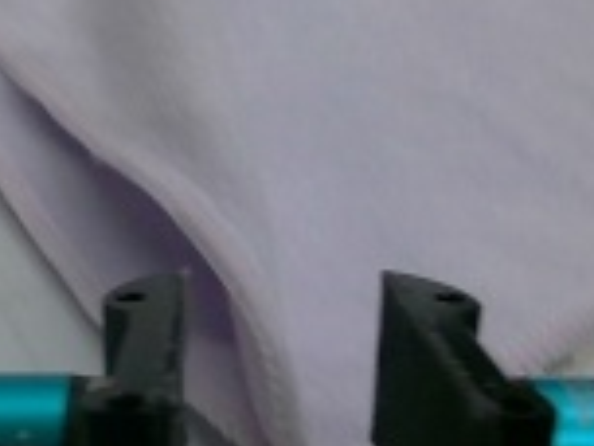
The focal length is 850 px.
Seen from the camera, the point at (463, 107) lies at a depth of 239 millimeters.
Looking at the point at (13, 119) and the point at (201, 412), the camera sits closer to the point at (201, 412).
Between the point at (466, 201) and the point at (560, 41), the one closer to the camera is the point at (466, 201).
